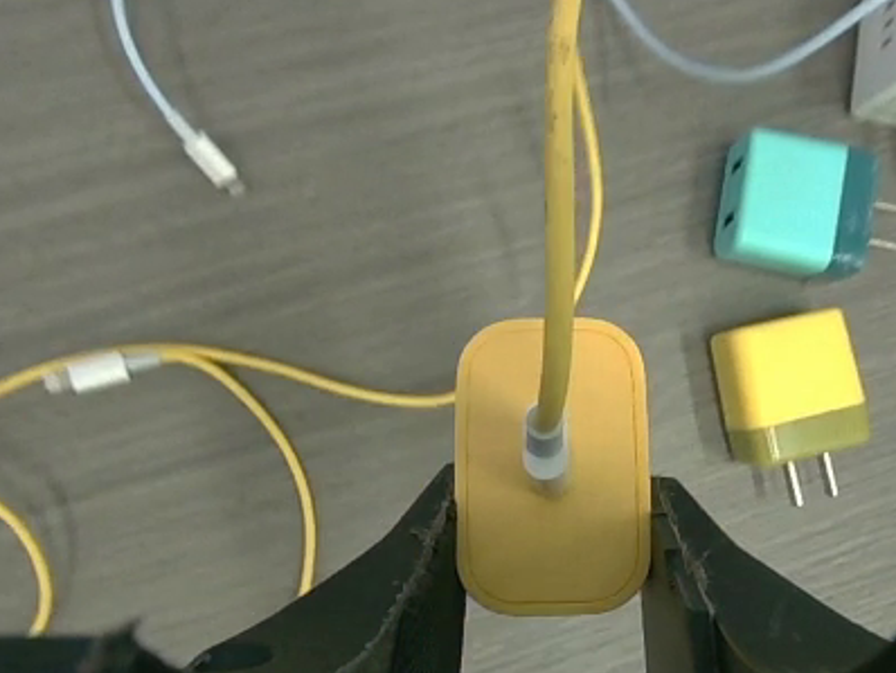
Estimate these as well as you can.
gripper aperture needed for the teal adapter at pixel (789, 203)?
A: 1.3 inches
B: 0.8 inches
C: 1.9 inches
D: 3.0 inches
C
Give me the direct distance from the teal adapter at pixel (789, 203) to the small yellow adapter at pixel (784, 388).
A: 2.3 inches
B: 3.2 inches
C: 4.5 inches
D: 1.6 inches
A
How far off is the small plug at pixel (541, 451) from whoever took this picture?
A: 2.2 inches
B: 10.2 inches
C: 4.7 inches
C
The yellow charger block at pixel (602, 406) vs the small yellow adapter at pixel (784, 388), which is nearer the lens?
A: the yellow charger block
B: the small yellow adapter
A
